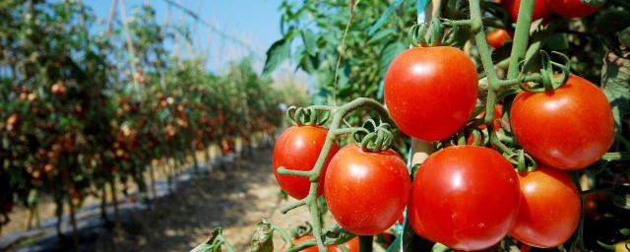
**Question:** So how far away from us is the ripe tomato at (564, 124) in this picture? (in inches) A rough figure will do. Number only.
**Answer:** 12

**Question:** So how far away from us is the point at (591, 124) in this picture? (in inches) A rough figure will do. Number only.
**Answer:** 12

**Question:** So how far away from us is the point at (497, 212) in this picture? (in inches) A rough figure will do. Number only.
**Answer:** 12

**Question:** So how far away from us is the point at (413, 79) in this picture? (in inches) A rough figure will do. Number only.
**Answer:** 13

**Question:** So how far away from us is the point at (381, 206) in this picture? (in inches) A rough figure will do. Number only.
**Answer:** 13

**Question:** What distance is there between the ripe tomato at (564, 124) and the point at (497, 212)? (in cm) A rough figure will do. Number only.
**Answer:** 7

